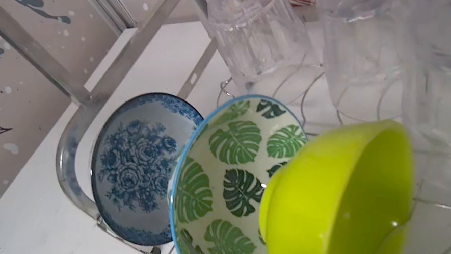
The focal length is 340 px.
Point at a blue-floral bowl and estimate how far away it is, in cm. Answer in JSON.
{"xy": [149, 129], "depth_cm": 29.2}
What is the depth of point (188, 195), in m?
0.226
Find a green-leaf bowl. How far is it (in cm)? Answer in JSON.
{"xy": [247, 140], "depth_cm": 25.6}
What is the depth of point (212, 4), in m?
0.297
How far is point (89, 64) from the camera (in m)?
0.756
